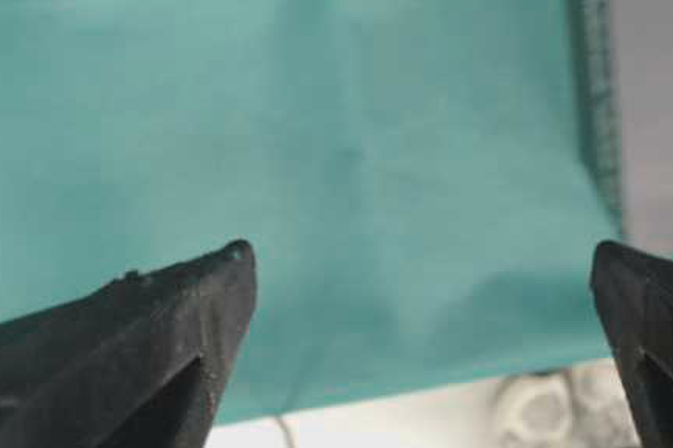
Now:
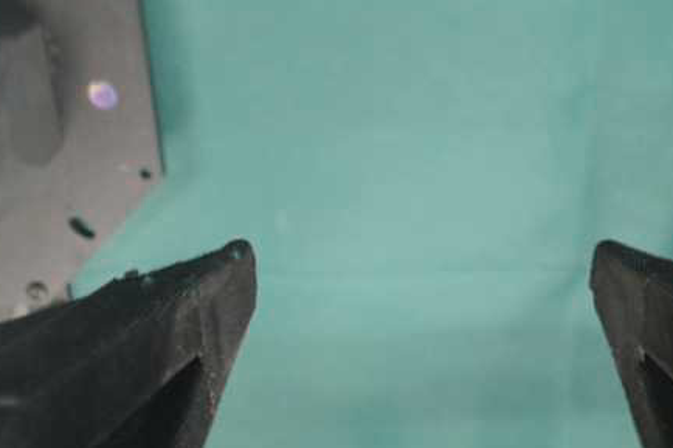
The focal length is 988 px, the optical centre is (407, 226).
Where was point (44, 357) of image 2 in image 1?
on the gripper
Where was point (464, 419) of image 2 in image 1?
[251, 157]
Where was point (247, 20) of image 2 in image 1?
out of view
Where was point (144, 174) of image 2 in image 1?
out of view
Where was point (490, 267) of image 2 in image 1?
out of view
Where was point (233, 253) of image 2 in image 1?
on the gripper
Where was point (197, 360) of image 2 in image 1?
on the gripper
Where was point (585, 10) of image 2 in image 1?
out of view
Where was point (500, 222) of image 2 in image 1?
out of view
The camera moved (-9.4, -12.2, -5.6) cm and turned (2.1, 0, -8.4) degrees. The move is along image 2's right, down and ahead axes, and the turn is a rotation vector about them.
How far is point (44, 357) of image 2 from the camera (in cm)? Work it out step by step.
Same point in image 1: it moves with the camera, so can't triangulate
Depth by eye ~ 10.5 cm
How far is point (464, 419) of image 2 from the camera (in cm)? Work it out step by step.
Same point in image 1: (251, 157)
Lens distortion: small
Corrected for the turn = (251, 157) rotated by (-2.1, 0, 8.4) degrees = (260, 171)
Parallax in y = 171 - 419 = -248 px
Pixels from centre = 171 - 226 = -55 px
Depth = (focal length * move down - pixels from centre * move ahead) / parallax = (988 * (-12.2) - (-55) * (-5.6)) / (-248) = (-12053.6 - 308) / (-248) = -12361.6 / (-248) = 49.8 cm
